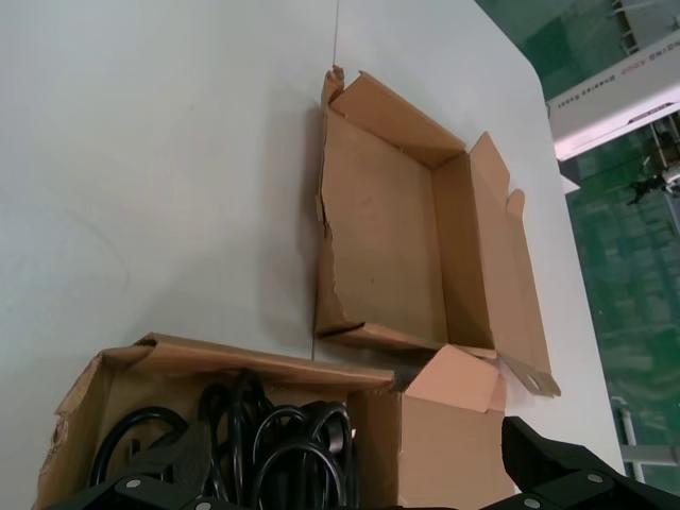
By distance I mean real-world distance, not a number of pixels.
The spot at 66,327 and the spot at 640,228 are 168 inches apart.
From the viewpoint of this photo, the spot at 200,239 is 12 inches away.
Between the spot at 472,405 and the spot at 479,125, the distance is 17 inches.
